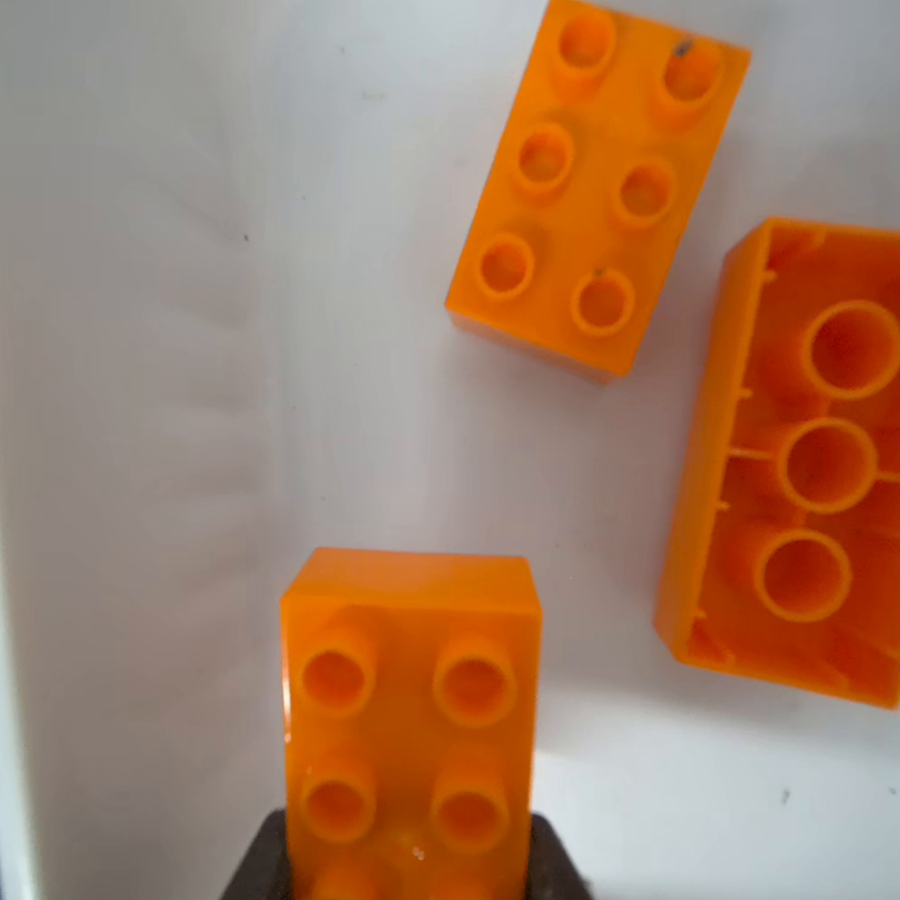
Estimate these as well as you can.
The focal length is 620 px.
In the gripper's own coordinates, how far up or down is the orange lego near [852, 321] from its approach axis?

6.7 cm up.

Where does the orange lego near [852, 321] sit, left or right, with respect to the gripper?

Right.

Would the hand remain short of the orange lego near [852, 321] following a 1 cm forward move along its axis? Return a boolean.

True

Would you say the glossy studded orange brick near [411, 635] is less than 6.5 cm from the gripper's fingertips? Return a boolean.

True

